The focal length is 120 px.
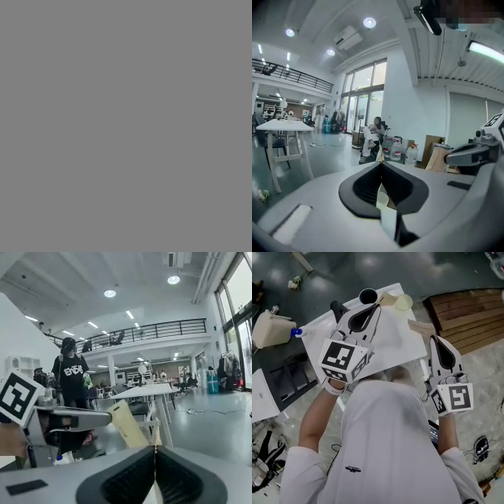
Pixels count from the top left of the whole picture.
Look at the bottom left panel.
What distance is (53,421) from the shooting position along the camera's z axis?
0.19 m

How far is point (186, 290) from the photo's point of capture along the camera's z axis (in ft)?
16.03

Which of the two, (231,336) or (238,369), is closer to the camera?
(238,369)

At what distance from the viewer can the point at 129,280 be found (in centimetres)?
504.0

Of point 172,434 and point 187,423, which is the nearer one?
point 172,434

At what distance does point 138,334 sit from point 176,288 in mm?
3004

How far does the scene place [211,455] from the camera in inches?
35.57

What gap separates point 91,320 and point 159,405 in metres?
7.51

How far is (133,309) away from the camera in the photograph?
20.852 ft

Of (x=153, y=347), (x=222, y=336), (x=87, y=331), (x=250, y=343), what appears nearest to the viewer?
(x=250, y=343)

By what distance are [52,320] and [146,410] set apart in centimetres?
855.6

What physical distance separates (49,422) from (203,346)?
23.924ft

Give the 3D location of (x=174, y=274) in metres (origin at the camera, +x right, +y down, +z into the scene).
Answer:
(1.822, -4.578, 4.254)

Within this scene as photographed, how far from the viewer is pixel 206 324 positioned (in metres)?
4.93

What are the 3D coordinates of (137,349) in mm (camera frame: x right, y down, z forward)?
(531, -1412, 6066)

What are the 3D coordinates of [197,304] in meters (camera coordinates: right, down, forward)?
(3.550, -4.021, 5.318)

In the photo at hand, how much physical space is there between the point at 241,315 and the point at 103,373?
7.76 meters

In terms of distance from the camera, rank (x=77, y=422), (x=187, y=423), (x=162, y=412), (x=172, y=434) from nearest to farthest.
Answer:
(x=77, y=422)
(x=162, y=412)
(x=172, y=434)
(x=187, y=423)

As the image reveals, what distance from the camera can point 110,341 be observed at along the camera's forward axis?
22.562 ft

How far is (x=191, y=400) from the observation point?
3258 millimetres

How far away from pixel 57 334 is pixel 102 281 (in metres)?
4.95

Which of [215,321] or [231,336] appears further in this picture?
[215,321]

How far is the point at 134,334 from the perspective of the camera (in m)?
6.52
